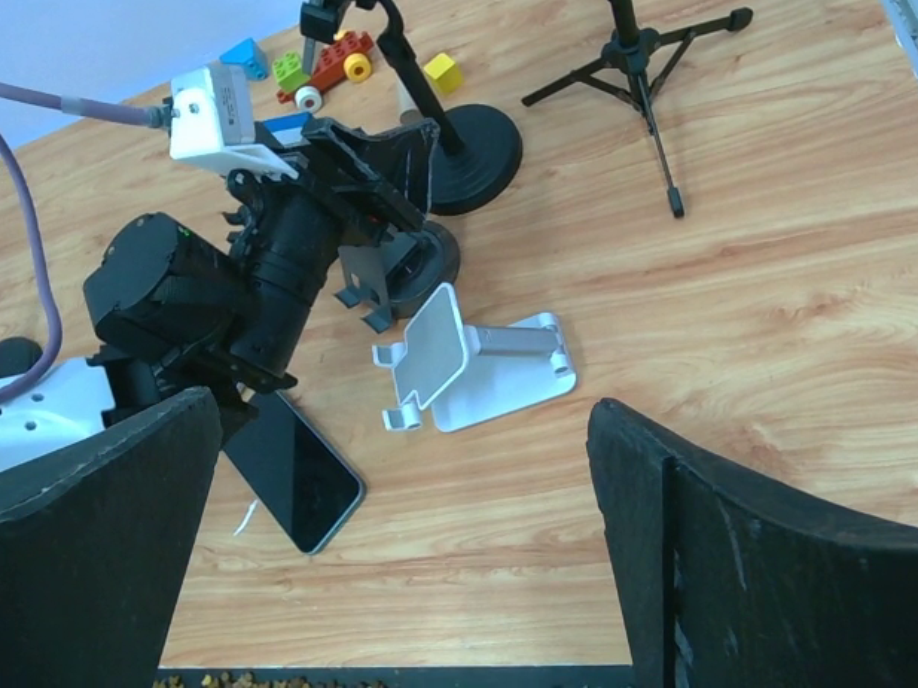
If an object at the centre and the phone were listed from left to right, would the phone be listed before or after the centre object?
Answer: before
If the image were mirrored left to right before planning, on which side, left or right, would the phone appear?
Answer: right
